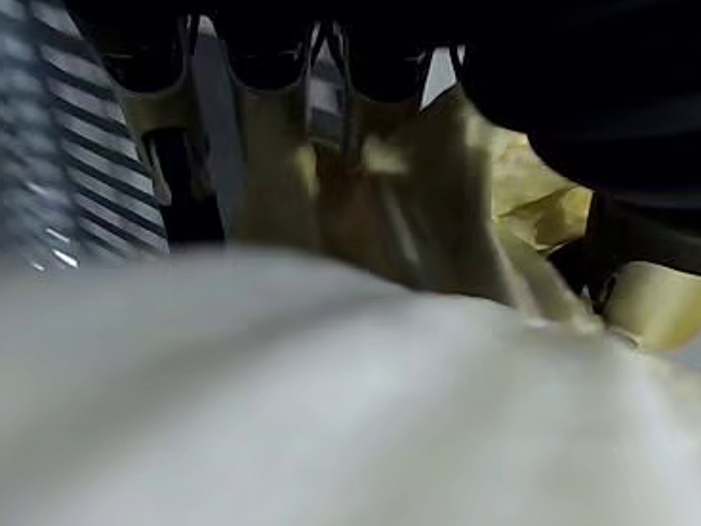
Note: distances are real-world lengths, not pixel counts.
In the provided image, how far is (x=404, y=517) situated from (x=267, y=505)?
15mm

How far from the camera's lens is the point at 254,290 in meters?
0.075

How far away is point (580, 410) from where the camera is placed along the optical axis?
74mm

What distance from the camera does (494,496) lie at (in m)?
0.062

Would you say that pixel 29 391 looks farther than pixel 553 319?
No

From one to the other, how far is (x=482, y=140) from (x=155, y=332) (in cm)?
6.6

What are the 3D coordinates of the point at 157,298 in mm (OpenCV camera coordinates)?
(-23, 4, 71)

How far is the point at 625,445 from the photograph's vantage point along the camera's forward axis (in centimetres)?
7.0

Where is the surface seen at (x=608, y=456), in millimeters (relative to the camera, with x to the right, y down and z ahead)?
(32, 24, 69)

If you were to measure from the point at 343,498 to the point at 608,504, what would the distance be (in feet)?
0.104

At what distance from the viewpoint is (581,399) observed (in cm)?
7.5

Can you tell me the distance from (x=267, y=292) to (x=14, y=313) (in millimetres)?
28

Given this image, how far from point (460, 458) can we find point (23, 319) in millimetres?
51

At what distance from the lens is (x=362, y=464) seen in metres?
0.062

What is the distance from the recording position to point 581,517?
0.205 feet

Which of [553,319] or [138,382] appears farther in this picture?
[553,319]

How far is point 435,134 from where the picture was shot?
4.20 inches

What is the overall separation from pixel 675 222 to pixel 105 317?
2.59 inches

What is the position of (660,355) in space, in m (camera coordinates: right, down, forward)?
(0.053, 0.016, 0.094)

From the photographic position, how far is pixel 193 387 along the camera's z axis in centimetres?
6.1
